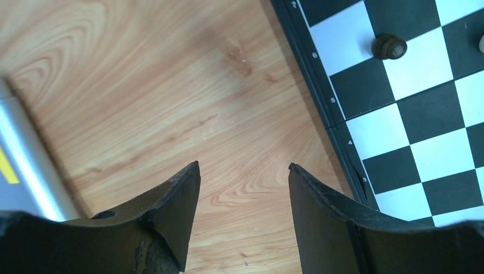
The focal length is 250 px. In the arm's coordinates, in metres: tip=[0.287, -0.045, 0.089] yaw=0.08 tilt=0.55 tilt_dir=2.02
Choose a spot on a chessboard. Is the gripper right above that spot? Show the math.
Chessboard: at (400, 105)
Going straight down, the gripper lands at: (263, 126)
Offset right in the picture ≈ 0.100 m
Offset up in the picture ≈ 0.031 m
Picture right, in the arm's axes = (cos(yaw), sin(yaw)) = (cos(0.08), sin(0.08)) = (0.997, 0.080)
Picture up, in the arm's axes = (-sin(yaw), cos(yaw)) = (-0.080, 0.997)
Move = offset right · picture right + offset up · picture up = 0.100 · (0.997, 0.080) + 0.031 · (-0.080, 0.997) = (0.097, 0.039) m
New position = tip + move = (0.287, -0.045) + (0.097, 0.039) = (0.384, -0.006) m
Length of the move = √(0.097² + 0.039²) = 0.105 m
Lined up (within 0.02 m)? 0.105 ≥ 0.02, so no
